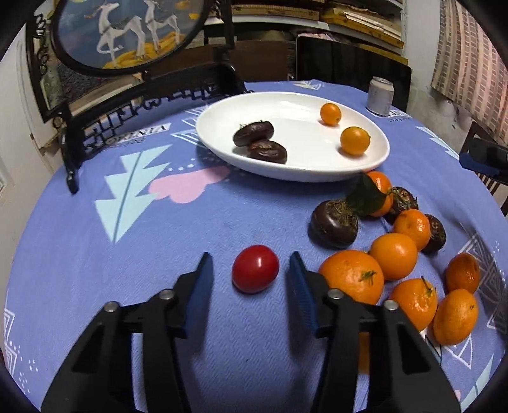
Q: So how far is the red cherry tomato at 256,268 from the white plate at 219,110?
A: The distance is about 9.8 inches.
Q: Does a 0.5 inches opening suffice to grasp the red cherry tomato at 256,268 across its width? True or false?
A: False
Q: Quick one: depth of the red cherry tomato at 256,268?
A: Maybe 4.3 inches.
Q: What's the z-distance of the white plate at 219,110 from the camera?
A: The depth is 10.6 inches.
